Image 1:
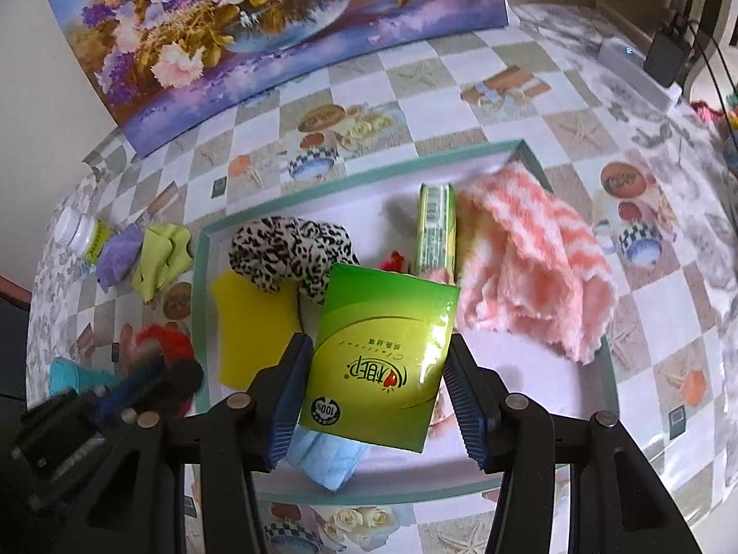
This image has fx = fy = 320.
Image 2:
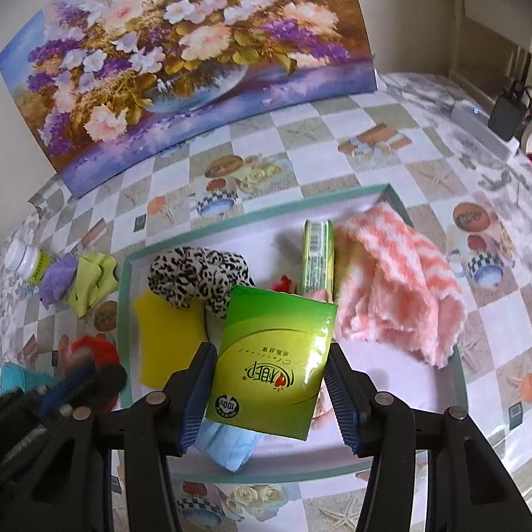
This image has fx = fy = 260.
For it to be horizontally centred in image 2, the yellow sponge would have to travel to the right.
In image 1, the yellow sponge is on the left.
